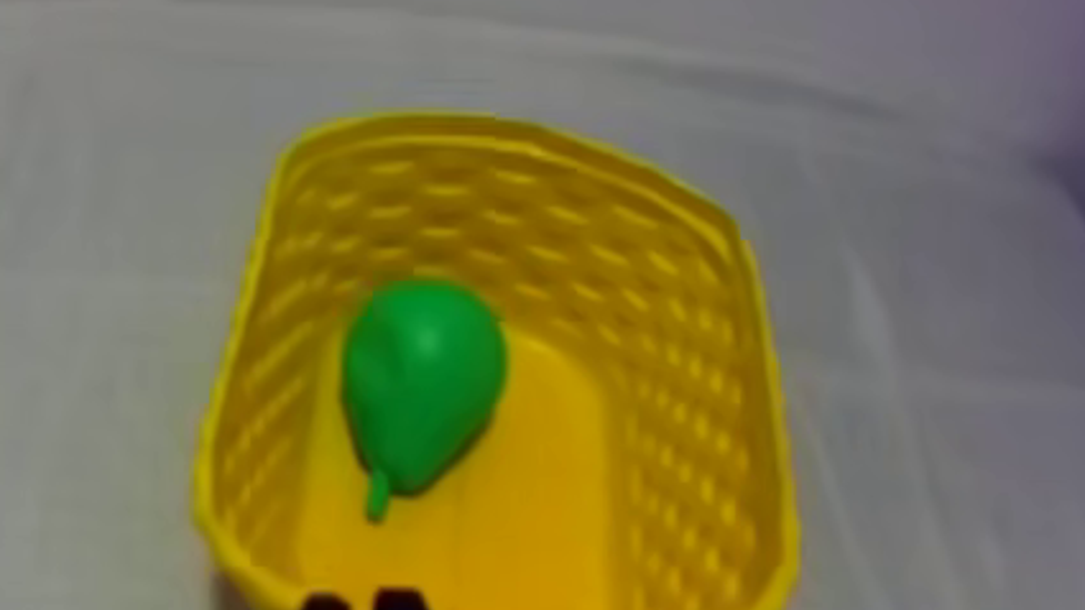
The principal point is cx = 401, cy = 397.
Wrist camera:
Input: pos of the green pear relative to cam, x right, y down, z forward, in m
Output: [0.007, -0.008, 0.353]
